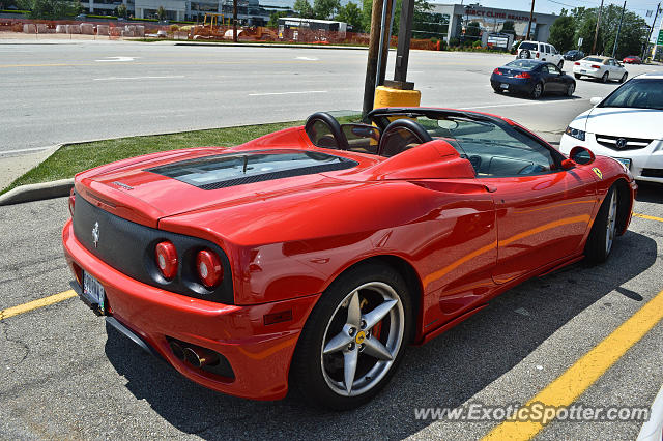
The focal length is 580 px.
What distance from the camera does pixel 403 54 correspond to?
32.0ft

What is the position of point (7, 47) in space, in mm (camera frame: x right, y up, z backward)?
(-13858, 7428, -24844)

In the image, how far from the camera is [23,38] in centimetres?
3331

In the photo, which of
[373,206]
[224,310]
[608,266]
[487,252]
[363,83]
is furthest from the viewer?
[363,83]

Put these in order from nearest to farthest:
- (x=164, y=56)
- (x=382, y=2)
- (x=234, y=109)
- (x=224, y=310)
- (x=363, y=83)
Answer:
1. (x=224, y=310)
2. (x=382, y=2)
3. (x=234, y=109)
4. (x=363, y=83)
5. (x=164, y=56)

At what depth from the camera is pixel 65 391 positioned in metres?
2.78

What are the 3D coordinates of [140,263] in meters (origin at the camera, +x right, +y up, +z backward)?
(-0.81, -0.18, -2.47)

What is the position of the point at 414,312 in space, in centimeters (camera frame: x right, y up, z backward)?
(43, -47, -296)

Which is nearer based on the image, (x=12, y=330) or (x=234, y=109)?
(x=12, y=330)

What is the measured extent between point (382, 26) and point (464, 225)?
752 centimetres

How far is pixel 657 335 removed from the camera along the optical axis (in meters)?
3.65

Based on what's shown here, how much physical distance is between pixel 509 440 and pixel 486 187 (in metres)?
1.36

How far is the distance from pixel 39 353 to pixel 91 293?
609mm

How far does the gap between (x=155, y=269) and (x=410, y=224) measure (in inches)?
46.1

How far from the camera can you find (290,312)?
7.58 ft

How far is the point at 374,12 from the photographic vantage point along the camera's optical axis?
399 inches

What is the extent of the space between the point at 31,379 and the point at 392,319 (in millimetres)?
1800

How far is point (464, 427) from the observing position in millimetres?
2688

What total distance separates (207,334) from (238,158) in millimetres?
1475

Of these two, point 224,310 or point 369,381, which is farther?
point 369,381

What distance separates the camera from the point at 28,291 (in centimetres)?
380

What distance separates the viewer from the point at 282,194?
2.66m

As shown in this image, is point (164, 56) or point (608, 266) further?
point (164, 56)
